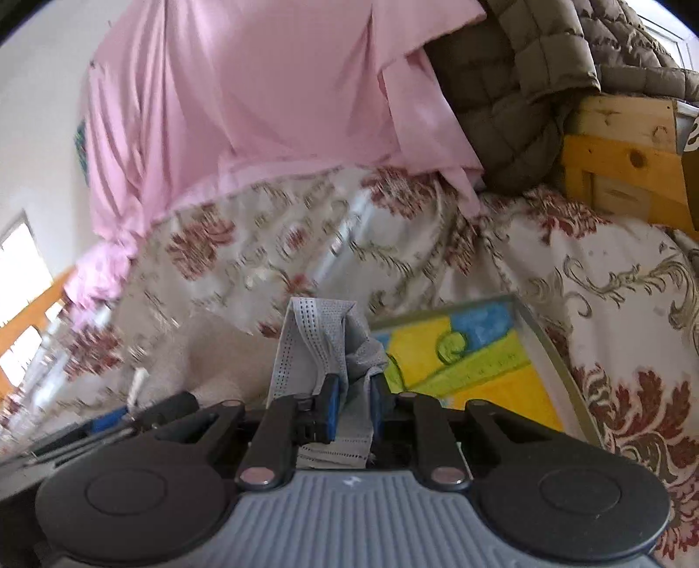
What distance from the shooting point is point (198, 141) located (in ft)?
2.446

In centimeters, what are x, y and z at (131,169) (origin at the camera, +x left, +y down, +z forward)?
(70.6, -42.5, 78.6)

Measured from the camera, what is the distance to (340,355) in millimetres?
130

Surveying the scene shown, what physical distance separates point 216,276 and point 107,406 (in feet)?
0.891

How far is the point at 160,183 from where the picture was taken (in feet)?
2.498

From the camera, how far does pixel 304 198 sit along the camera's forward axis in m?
0.540

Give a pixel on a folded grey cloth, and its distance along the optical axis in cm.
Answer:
(321,345), 13.3 cm

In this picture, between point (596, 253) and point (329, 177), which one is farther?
point (329, 177)

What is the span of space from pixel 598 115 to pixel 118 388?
2.800 feet

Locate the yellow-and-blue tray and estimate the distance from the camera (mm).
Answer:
(485, 354), 307 mm

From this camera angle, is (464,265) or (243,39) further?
(243,39)

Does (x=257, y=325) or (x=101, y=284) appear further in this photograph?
(x=101, y=284)

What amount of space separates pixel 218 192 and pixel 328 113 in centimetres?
37.6

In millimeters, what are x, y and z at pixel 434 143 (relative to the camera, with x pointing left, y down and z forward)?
(-142, -283, 510)

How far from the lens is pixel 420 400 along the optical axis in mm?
92

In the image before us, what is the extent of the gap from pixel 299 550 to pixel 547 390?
27.3 centimetres

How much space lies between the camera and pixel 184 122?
2.390 ft

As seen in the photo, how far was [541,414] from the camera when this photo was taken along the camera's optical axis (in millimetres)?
228

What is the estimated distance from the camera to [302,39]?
0.657 m
